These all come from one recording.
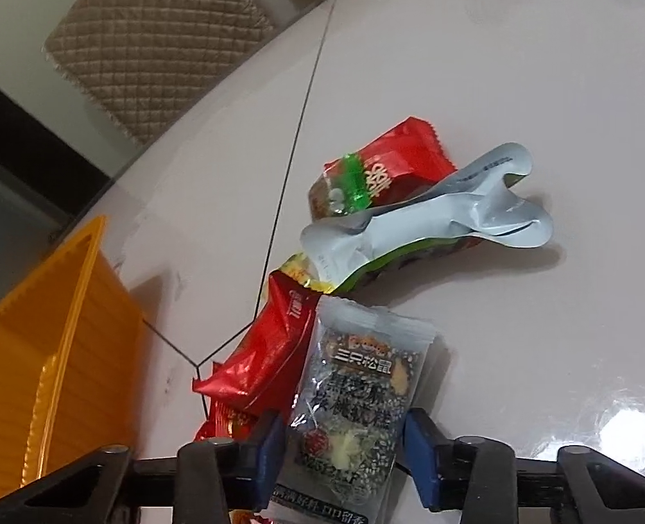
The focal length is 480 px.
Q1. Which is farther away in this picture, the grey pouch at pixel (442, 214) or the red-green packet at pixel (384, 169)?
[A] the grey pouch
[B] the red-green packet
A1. [B]

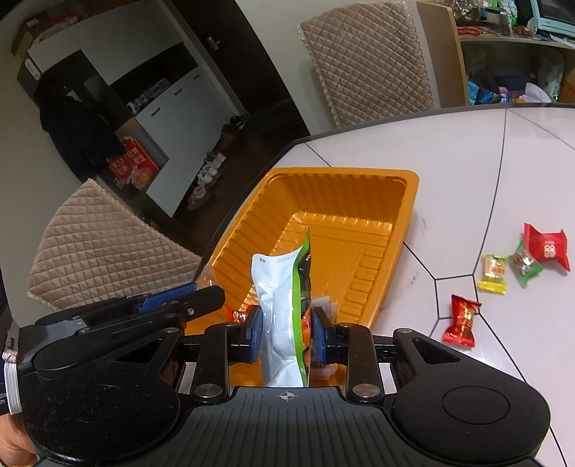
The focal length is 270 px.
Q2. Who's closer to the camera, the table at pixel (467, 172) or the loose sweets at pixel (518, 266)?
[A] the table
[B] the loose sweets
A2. [B]

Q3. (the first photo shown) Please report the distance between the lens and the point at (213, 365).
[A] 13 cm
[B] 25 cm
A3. [B]

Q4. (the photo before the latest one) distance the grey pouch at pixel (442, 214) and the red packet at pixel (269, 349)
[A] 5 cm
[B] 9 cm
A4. [B]

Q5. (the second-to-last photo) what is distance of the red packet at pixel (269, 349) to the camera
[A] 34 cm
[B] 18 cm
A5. [B]

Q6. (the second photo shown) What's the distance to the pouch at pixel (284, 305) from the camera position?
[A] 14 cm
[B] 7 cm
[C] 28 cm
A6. [A]

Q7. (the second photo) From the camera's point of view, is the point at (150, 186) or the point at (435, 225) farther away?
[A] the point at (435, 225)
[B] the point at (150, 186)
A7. [B]

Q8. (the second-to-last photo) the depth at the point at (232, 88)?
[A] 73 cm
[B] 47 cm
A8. [B]

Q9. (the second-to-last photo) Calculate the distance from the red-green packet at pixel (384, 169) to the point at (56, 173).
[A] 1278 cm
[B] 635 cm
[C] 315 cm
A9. [C]

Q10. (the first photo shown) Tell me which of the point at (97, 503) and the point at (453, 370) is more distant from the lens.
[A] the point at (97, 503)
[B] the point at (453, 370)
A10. [B]

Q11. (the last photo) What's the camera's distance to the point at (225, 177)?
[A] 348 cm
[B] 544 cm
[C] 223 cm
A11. [C]

